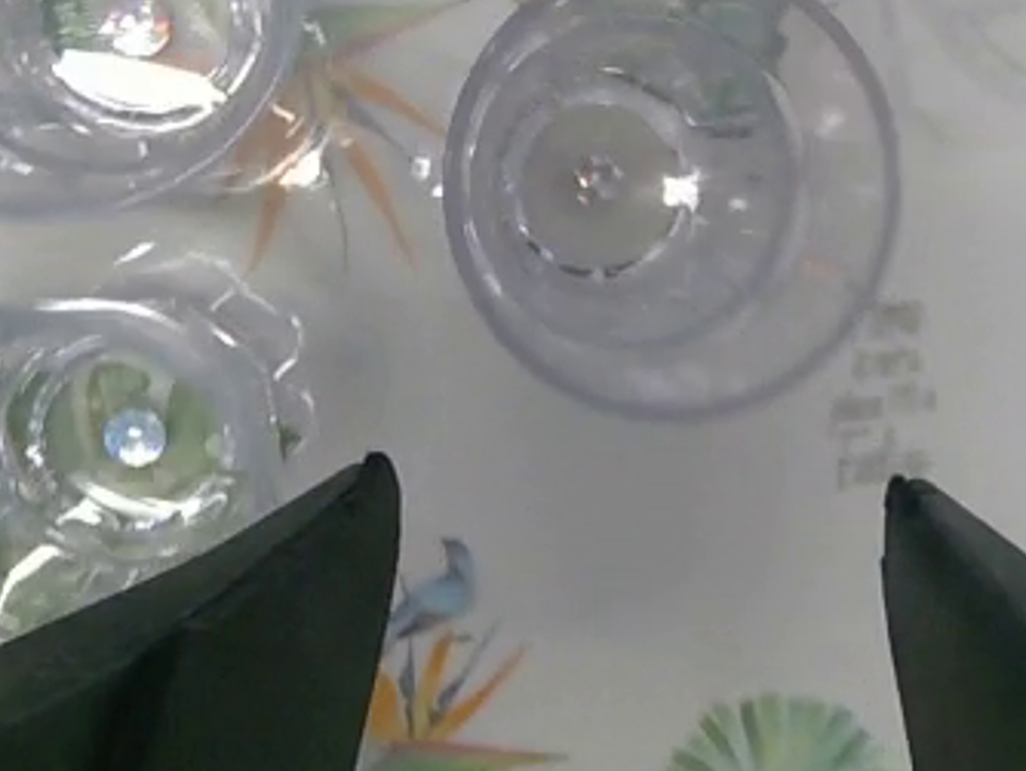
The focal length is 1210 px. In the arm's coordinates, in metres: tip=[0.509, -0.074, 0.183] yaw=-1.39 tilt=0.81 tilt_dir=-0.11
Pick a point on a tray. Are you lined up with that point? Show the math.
Tray: at (646, 747)
Going straight down, the gripper lands at: (480, 356)
Gap right in the image ~ 0.044 m
Gap up in the image ~ -0.110 m
Image right, in the arm's axes = (cos(yaw), sin(yaw)) = (cos(-1.39), sin(-1.39)) = (0.180, -0.984)
Image up, in the arm's axes = (-sin(yaw), cos(yaw)) = (0.984, 0.180)
Move = gap right * image right + gap up * image up = 0.044 * (0.180, -0.984) + (-0.110) * (0.984, 0.180) = (-0.100, -0.063) m
Target = tip + move = (0.509, -0.074) + (-0.100, -0.063) = (0.409, -0.137) m
Distance to move = sqrt((-0.100)**2 + (-0.063)**2) = 0.118 m
Lined up (within 0.02 m)? 0.118 >= 0.02, so no
